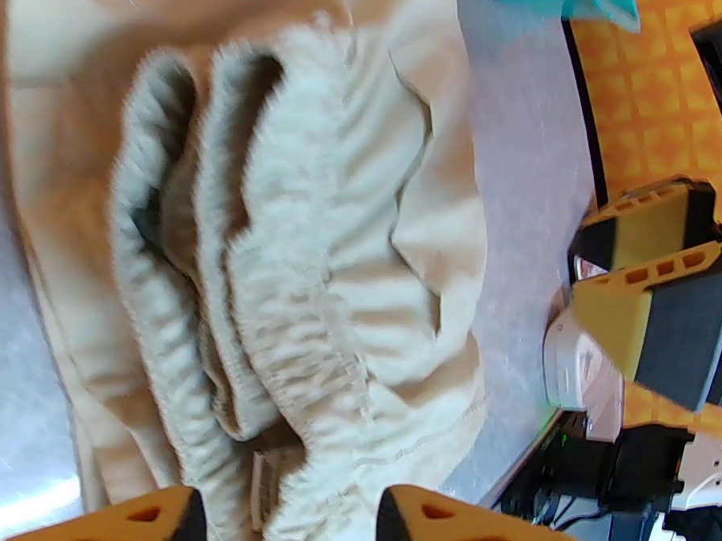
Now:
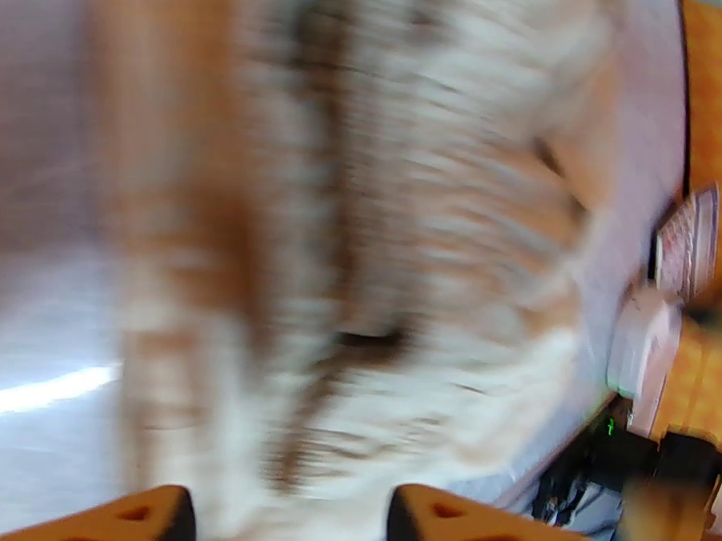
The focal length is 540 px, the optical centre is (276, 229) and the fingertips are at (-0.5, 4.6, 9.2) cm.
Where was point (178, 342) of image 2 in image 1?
[123, 453]
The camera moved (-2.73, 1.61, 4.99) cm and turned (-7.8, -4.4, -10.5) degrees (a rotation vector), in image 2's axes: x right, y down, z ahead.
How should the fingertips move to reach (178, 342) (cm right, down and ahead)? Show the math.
Match in image 1: (123, 453)
Lens distortion: too large to triangulate
Depth by eye ≈ 14.1 cm
Right of the camera = (x − centre x) × depth ÷ focal length = (178 − 276) × 14.1 ÷ 540 = -2.6 cm
Down from the camera = (y − centre y) × depth ÷ focal length = (342 − 229) × 14.1 ÷ 540 = 3.0 cm
Offset = (right, down, depth) − fingertips = (-2.6, 3.0, 14.1) − (-0.5, 4.6, 9.2) = (-2.1, -1.6, 4.9) cm
Between the fingers? no
